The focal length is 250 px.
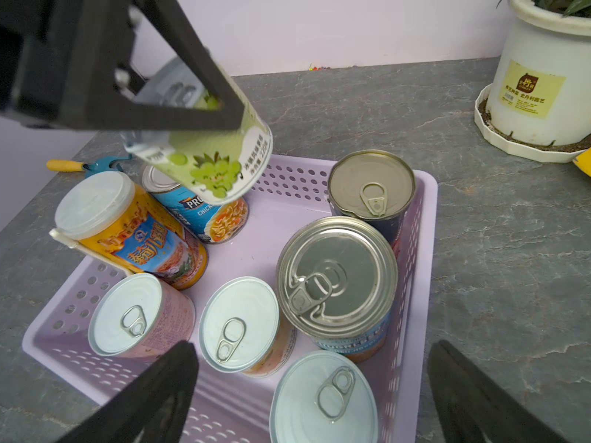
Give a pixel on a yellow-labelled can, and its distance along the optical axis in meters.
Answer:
(134, 233), 0.245 meters

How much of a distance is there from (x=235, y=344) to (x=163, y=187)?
16.9cm

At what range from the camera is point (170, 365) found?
8.5 centimetres

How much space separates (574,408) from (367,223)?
213 mm

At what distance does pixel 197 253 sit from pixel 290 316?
198 mm

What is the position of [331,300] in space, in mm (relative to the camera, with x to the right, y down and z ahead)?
(25, 49, 167)

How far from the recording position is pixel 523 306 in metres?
0.227

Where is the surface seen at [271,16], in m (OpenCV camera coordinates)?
(-0.048, -0.396, 0.508)

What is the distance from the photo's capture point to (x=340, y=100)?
0.466 metres

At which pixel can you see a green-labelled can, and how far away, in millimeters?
[214, 161], 142 millimeters

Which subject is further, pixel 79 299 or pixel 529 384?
pixel 79 299

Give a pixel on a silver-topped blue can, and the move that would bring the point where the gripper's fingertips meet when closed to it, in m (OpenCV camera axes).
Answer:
(337, 283), offset (0.023, -0.008, 0.076)

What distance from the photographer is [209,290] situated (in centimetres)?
32.2

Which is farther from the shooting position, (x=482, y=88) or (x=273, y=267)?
(x=482, y=88)

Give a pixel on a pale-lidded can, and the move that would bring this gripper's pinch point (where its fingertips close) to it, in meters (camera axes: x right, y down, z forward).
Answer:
(321, 394), offset (0.013, 0.069, 0.086)

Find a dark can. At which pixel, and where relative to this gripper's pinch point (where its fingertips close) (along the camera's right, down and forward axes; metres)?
(372, 188), offset (0.060, -0.075, 0.113)

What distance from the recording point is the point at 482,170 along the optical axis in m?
0.314

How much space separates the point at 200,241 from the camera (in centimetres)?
35.4

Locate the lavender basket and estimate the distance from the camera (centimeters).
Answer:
(68, 318), 27.7 centimeters

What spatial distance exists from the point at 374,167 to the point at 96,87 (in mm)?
193

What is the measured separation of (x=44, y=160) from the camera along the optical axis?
23.19 inches

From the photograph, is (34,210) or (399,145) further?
(34,210)

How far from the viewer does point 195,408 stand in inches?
9.36
